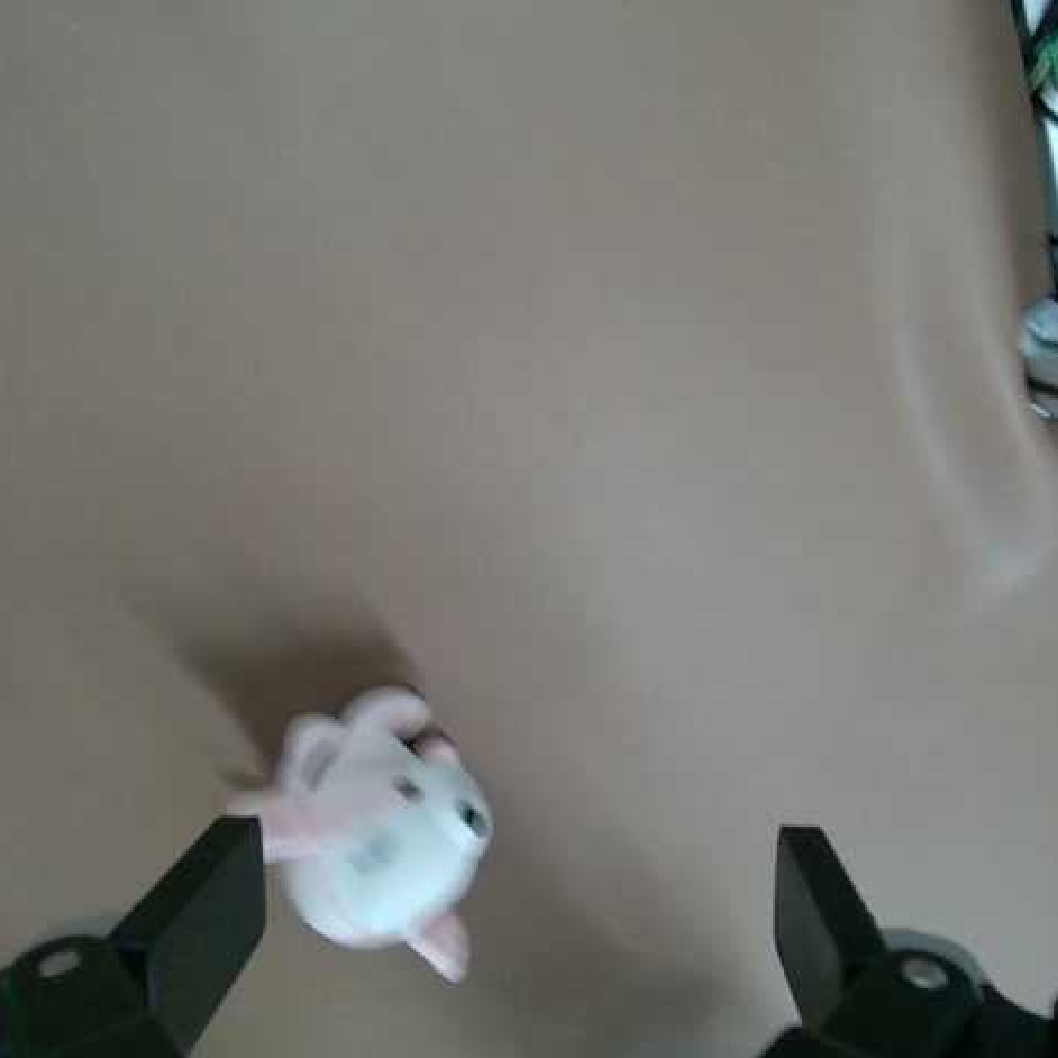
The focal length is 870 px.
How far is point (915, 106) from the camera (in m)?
0.489
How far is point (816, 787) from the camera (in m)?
0.678
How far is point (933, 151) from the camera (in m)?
0.500
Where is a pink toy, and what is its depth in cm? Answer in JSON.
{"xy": [376, 821], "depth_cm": 48.0}
